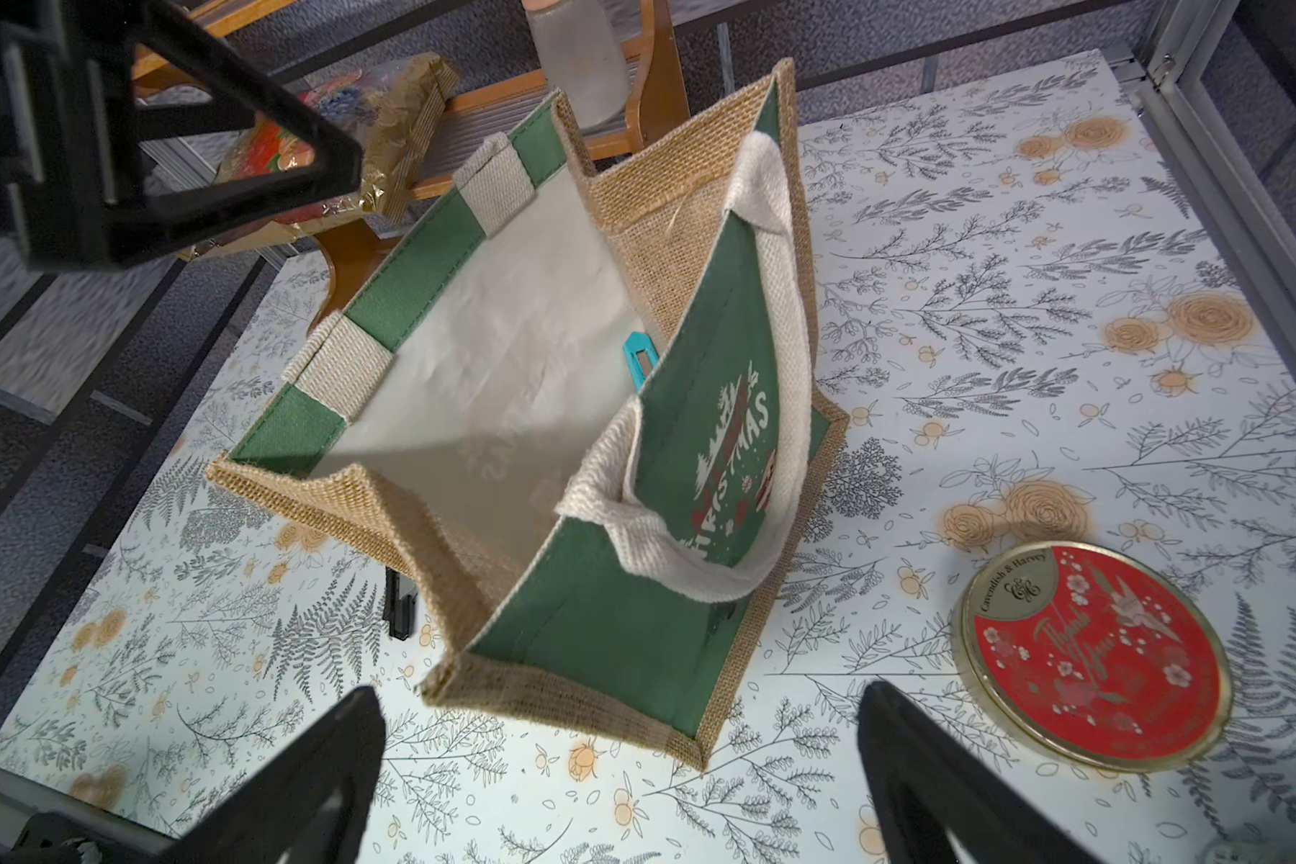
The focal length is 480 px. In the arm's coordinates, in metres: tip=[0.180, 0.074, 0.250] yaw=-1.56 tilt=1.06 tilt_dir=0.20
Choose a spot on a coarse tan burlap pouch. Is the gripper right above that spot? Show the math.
Coarse tan burlap pouch: at (591, 514)
Going straight down, the gripper lands at: (750, 751)
Offset right in the image ≈ -0.010 m
Offset up in the image ≈ 0.043 m
Image right, in the arm's axes = (cos(yaw), sin(yaw)) = (cos(-1.56), sin(-1.56)) = (0.011, -1.000)
Image up, in the arm's axes = (-sin(yaw), cos(yaw)) = (1.000, 0.011)
Move = offset right × image right + offset up × image up = -0.010 × (0.011, -1.000) + 0.043 × (1.000, 0.011) = (0.043, 0.010) m
Target = tip + move = (0.180, 0.074) + (0.043, 0.010) = (0.223, 0.084) m
Length of the move = √(0.043² + 0.010²) = 0.044 m
Lined up (within 0.02 m)? 0.044 ≥ 0.02, so no
